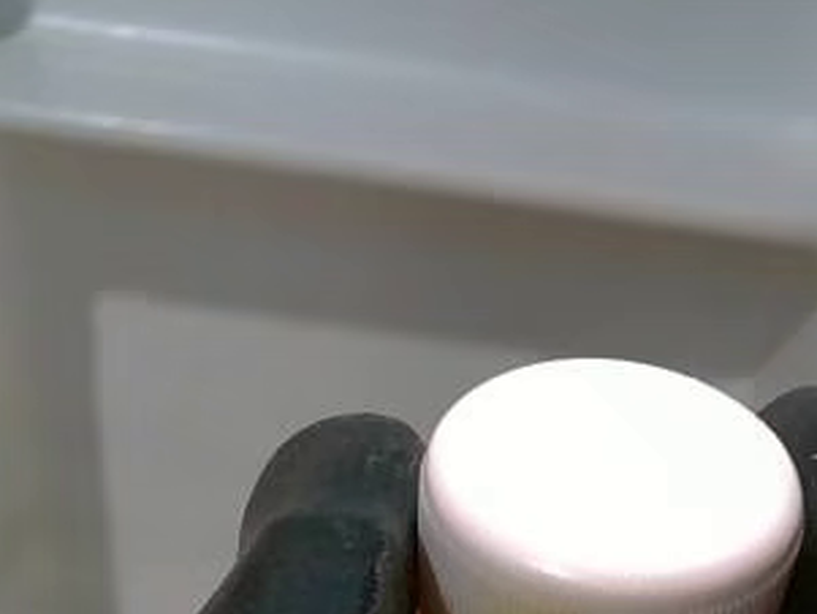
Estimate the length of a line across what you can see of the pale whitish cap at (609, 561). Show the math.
True span ≈ 2.5 cm
Edges: (422, 505), (776, 612)
Apparent span = √((776 - 422)² + (612 - 505)²) = 370 px
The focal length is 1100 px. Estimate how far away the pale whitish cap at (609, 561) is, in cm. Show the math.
Distance = focal length · true span / apparent span = 1100 · 2.5 / 370 = 7.4 cm
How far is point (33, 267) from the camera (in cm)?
41.9
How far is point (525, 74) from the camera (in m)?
0.348
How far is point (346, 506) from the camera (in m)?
0.075
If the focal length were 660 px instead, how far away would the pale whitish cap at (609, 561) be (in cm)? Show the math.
Distance = focal length · true span / apparent span = 660 · 2.5 / 370 = 4.5 cm
